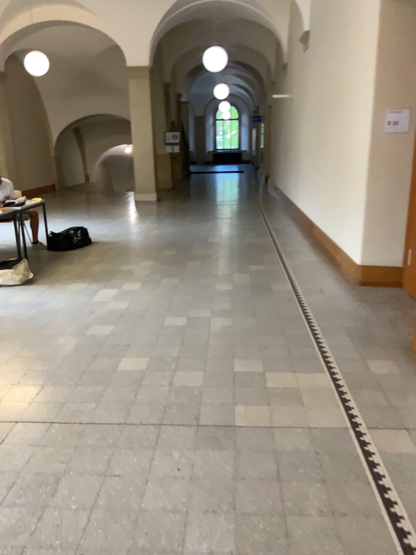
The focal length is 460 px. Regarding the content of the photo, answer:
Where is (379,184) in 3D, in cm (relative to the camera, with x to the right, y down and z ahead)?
(170, -86, 453)

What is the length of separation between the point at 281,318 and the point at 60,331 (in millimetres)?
1836

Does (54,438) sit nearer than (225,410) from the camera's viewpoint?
Yes

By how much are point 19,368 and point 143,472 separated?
4.65ft

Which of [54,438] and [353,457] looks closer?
[353,457]

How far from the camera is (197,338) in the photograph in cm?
357

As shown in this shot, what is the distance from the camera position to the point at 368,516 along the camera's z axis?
1.86 meters

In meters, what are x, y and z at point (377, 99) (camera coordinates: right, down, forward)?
(1.61, -1.63, 4.35)

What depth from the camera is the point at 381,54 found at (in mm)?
4242

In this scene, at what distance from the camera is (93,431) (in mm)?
2428

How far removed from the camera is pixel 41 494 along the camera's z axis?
1994 mm

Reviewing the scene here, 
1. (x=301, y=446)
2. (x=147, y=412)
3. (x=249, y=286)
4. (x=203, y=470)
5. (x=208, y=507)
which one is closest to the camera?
(x=208, y=507)

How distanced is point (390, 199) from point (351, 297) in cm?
106

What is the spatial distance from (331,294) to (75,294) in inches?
99.2

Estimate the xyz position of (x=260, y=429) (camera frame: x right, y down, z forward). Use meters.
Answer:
(0.28, 0.84, 2.44)

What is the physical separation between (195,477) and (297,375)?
3.71 ft

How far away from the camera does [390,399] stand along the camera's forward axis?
2.70 meters

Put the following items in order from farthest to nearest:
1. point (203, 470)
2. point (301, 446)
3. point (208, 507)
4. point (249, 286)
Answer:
point (249, 286) → point (301, 446) → point (203, 470) → point (208, 507)

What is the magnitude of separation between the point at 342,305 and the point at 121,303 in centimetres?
205

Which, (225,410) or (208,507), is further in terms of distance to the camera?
(225,410)

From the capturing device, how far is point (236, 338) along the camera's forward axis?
3564mm

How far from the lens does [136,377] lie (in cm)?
299

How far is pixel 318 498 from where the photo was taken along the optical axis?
196cm
